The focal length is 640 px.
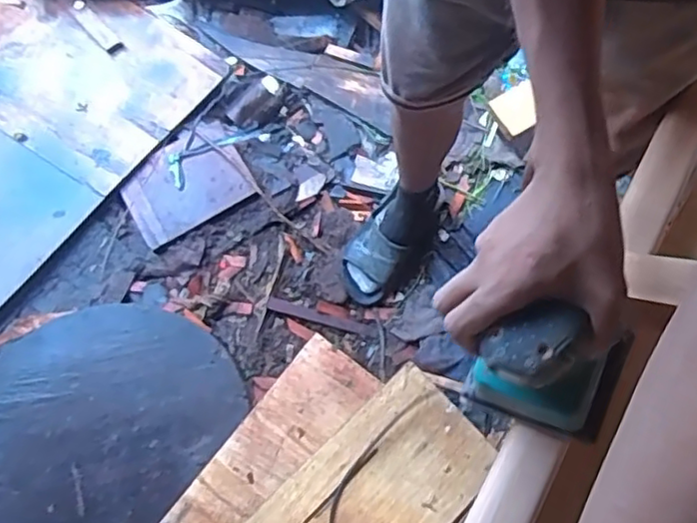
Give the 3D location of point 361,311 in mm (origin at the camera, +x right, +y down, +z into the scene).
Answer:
(33, 96, 1236)

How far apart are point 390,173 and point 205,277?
0.408 m

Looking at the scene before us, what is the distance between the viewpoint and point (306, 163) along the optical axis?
4.307 ft

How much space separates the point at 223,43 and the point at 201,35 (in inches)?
1.91

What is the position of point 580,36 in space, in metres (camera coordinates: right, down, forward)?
(0.135, -0.130, 0.352)

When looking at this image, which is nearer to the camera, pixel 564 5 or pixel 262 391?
pixel 564 5

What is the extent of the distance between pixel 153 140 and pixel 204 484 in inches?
25.70

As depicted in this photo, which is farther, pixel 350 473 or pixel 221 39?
pixel 221 39

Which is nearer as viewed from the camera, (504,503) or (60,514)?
(504,503)

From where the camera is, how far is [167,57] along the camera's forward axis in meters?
1.389

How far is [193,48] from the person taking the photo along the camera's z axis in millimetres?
1390

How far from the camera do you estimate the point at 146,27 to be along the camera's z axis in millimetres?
1426

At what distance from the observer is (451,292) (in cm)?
41.7

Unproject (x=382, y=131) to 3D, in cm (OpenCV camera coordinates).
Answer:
(7.7, -26.5, 130.1)

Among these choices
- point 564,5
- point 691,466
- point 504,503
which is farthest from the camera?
point 504,503

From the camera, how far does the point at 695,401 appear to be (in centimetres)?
15.1

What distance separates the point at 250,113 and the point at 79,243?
1.328ft

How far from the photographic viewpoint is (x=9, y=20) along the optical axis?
1463mm

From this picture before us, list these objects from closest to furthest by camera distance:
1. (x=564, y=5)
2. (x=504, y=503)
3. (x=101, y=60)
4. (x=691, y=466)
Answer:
(x=691, y=466)
(x=564, y=5)
(x=504, y=503)
(x=101, y=60)

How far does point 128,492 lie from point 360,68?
0.910 m

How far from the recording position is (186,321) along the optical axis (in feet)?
4.089

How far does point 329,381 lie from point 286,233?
30.0 centimetres

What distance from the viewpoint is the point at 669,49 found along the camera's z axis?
1.707 feet
